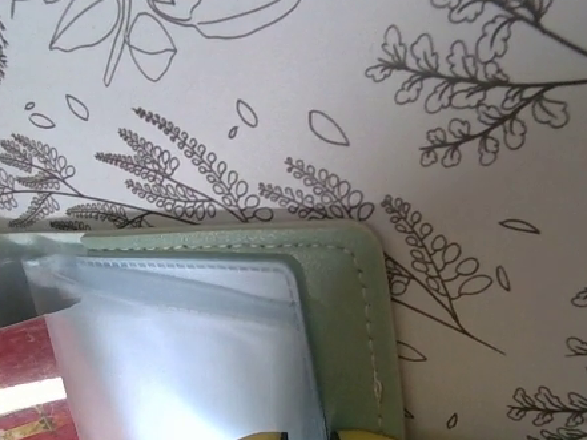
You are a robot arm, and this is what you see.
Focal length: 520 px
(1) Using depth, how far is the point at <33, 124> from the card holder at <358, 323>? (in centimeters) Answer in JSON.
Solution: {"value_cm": 7.1}
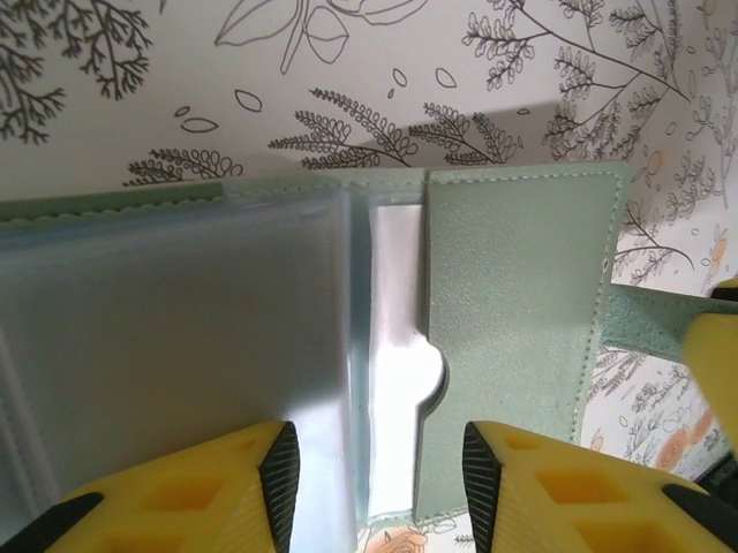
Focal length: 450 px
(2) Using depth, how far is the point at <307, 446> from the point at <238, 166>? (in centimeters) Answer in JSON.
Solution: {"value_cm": 6.2}
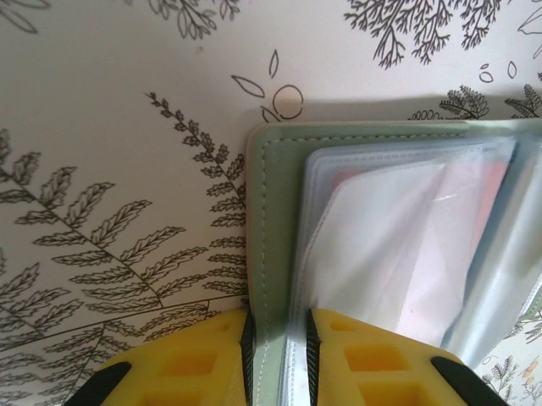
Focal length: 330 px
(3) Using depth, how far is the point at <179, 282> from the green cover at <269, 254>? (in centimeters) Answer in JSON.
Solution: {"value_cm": 2.3}
